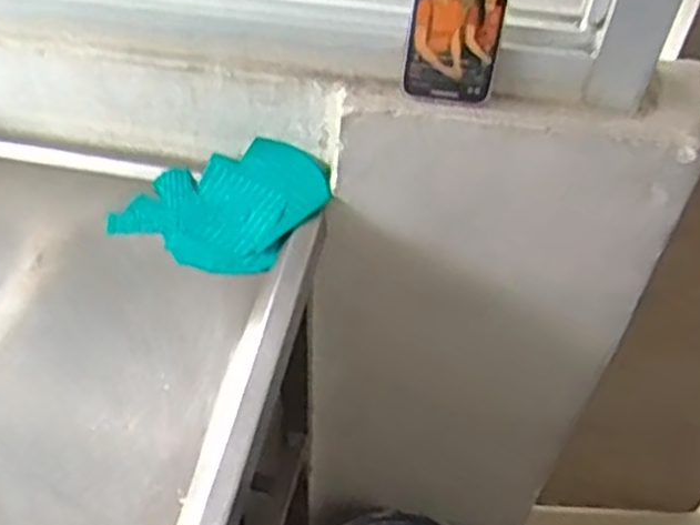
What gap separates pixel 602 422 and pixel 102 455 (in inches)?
33.49

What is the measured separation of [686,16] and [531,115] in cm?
71.8

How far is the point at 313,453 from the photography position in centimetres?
105.7

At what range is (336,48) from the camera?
711 mm

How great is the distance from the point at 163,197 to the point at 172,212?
0.023 meters

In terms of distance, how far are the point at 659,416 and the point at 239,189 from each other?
761 mm

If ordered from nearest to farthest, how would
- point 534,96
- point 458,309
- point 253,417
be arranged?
point 253,417 → point 534,96 → point 458,309

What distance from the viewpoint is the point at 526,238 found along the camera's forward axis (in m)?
0.738

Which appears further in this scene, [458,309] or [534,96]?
[458,309]

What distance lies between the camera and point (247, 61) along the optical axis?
733 millimetres

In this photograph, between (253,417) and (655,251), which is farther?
(655,251)

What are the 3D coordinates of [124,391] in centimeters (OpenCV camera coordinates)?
(-18.2, 10.4, 63.6)

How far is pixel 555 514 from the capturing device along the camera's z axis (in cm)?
140.8

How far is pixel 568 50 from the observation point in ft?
2.247

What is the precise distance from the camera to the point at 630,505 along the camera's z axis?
1.376 m

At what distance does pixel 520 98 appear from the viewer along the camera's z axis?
2.290 feet

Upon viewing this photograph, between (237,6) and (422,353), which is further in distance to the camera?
(422,353)

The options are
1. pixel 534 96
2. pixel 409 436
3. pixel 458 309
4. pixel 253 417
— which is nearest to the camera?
pixel 253 417

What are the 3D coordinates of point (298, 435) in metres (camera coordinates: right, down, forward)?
(-0.066, 0.224, 1.036)

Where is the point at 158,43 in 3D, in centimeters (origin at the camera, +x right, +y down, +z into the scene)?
(-17.2, -19.3, 73.2)

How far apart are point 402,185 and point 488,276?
0.142 meters

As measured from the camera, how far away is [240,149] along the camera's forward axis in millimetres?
784

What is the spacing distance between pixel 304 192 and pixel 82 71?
0.768 ft
